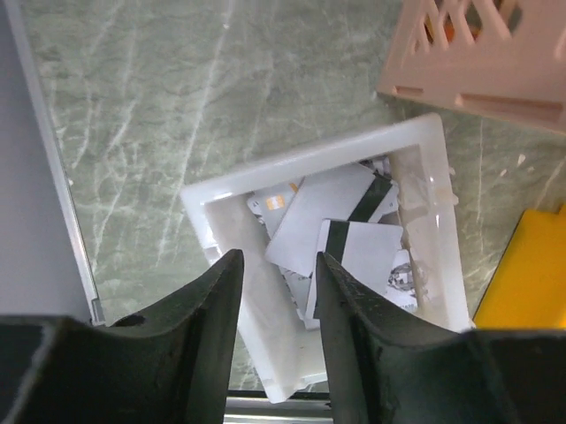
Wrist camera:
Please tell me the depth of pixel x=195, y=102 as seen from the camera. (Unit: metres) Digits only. 0.223
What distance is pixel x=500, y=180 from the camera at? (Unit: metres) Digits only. 0.229
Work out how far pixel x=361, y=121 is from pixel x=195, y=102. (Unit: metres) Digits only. 0.107
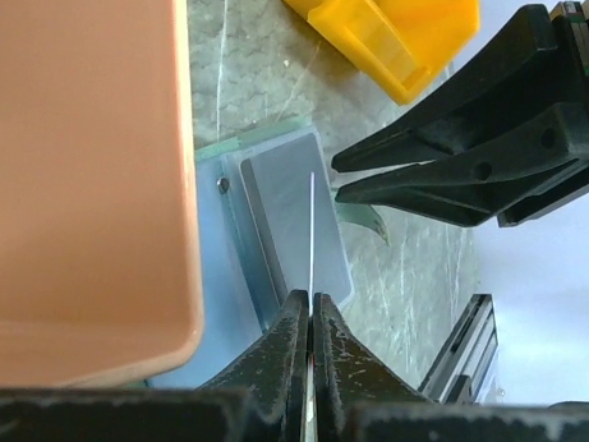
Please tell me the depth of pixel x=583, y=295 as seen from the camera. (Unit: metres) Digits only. 0.610
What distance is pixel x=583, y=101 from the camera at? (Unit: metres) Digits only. 0.187
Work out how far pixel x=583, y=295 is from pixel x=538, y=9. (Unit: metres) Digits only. 0.524
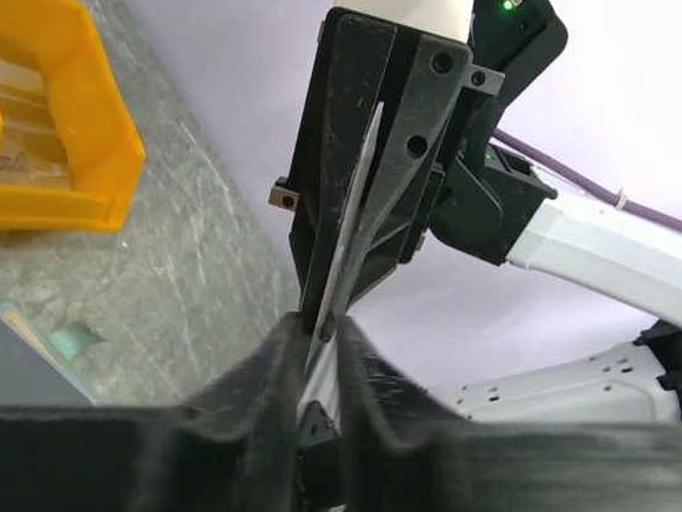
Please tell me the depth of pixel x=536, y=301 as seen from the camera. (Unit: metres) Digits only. 0.689
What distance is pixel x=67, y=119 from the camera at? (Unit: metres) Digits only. 0.381
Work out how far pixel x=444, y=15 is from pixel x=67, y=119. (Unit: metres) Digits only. 0.314
